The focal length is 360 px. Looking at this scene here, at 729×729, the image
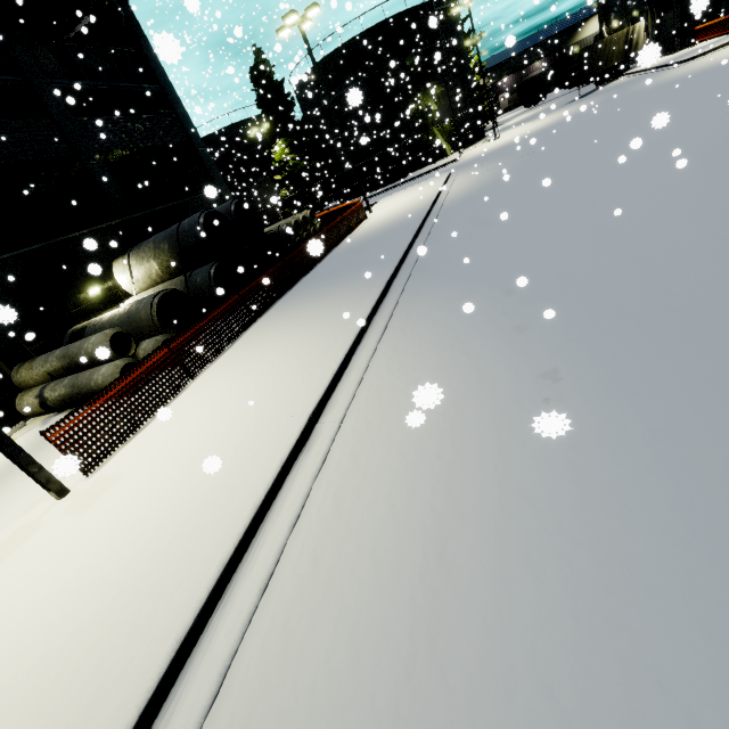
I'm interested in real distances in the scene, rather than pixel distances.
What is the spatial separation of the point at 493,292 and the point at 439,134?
35722 mm

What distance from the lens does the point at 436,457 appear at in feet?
13.0

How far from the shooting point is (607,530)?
2.69 meters

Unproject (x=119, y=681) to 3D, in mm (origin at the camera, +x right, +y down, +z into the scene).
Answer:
(-1980, 2558, 2939)

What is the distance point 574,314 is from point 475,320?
1.50m

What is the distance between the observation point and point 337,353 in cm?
657

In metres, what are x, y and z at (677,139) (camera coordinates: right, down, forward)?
(9.00, -6.48, 10.49)

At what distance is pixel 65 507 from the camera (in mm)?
5879

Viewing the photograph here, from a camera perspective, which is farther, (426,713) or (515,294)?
(515,294)

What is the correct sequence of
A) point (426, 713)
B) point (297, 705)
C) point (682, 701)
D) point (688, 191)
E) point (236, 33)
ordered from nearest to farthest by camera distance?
1. point (682, 701)
2. point (426, 713)
3. point (297, 705)
4. point (236, 33)
5. point (688, 191)

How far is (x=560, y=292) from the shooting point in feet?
19.2

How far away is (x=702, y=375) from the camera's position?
3.49 m

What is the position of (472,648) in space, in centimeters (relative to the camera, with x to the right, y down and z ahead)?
(72, 189, 242)

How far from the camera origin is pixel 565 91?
55625 mm

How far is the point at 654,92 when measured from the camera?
19578 mm

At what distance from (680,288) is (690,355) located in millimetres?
1532

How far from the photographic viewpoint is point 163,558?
155 inches

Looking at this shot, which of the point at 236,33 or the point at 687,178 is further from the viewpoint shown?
the point at 687,178

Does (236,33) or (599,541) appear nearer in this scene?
(599,541)

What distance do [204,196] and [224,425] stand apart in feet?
71.4

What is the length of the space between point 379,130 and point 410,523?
40.5 m

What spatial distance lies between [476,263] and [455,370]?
14.1ft

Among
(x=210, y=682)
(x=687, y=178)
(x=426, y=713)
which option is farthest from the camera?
(x=687, y=178)
